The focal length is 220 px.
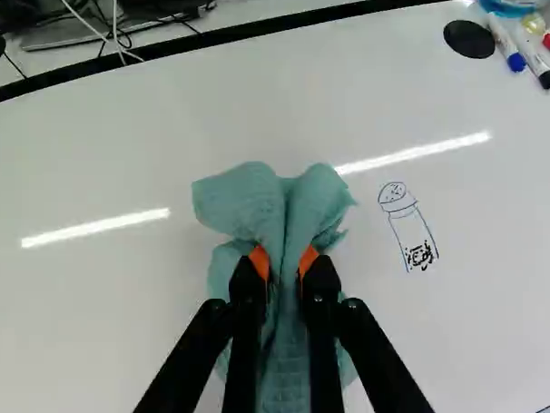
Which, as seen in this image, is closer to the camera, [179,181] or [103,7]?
[179,181]

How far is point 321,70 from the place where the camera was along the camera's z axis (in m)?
0.342

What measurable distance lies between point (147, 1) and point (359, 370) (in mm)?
553

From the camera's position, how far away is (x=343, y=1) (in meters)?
0.376

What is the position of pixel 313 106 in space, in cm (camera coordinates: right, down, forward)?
(5.8, -14.8, 32.4)

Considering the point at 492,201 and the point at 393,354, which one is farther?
the point at 492,201

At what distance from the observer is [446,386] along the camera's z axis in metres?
0.217

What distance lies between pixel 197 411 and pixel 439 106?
499mm

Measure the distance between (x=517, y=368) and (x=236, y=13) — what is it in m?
0.636

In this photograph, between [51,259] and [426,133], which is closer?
[51,259]

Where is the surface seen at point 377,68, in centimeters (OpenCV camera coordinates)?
(16.1, -21.8, 33.9)

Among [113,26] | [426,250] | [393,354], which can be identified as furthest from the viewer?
[113,26]

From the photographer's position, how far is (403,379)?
3.23 inches

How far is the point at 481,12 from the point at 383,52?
0.737ft

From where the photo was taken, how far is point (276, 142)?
30.8cm

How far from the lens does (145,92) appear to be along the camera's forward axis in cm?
33.9

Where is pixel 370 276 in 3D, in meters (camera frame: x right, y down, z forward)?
(0.115, 0.084, 0.253)

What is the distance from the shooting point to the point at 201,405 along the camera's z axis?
221 mm

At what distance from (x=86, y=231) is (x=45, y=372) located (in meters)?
0.159

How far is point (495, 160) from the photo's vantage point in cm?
28.8

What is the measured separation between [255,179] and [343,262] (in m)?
0.154

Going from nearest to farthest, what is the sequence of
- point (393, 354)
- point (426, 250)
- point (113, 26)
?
1. point (393, 354)
2. point (426, 250)
3. point (113, 26)

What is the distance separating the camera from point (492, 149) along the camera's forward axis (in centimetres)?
29.3
